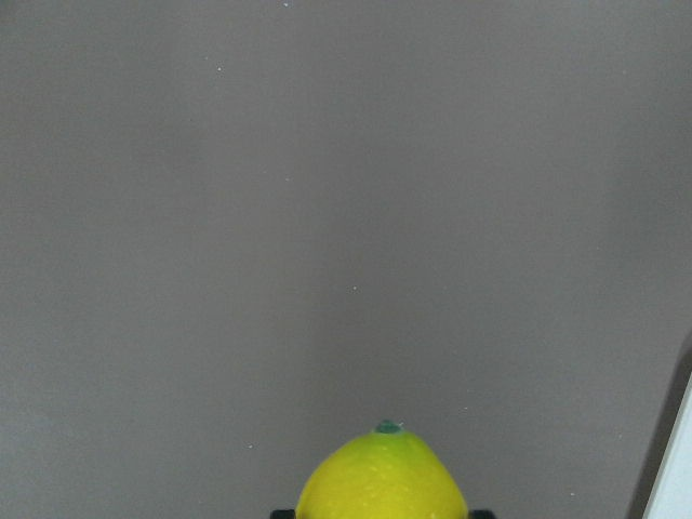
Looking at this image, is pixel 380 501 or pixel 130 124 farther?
pixel 130 124

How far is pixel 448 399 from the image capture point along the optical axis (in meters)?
0.41

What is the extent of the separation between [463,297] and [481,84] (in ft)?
0.53

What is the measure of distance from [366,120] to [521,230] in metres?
0.14

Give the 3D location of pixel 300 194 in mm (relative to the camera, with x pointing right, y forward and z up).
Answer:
(-35, 379, 52)

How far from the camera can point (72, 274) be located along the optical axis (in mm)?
388

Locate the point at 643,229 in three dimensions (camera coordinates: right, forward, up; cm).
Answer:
(22.9, 38.6, 2.5)

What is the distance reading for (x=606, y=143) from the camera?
0.38 m

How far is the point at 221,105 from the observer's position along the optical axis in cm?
36.9

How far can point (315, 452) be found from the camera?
1.348ft

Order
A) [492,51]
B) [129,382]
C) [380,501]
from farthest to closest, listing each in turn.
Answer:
[129,382] > [492,51] > [380,501]

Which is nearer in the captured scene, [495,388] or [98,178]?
[98,178]

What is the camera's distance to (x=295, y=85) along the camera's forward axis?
36.8 centimetres

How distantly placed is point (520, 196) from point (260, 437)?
0.28 m

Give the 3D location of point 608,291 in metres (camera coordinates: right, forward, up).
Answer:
(0.205, 0.393, -0.023)

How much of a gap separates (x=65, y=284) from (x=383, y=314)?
0.813 feet

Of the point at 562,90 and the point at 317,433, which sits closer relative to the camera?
the point at 562,90

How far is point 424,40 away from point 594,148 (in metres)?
0.15

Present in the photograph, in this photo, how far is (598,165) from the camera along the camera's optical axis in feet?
1.24

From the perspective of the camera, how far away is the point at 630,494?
1.375 ft

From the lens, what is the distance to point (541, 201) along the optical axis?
15.04 inches

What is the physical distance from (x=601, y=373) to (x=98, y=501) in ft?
1.39

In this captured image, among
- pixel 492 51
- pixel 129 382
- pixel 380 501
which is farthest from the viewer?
pixel 129 382
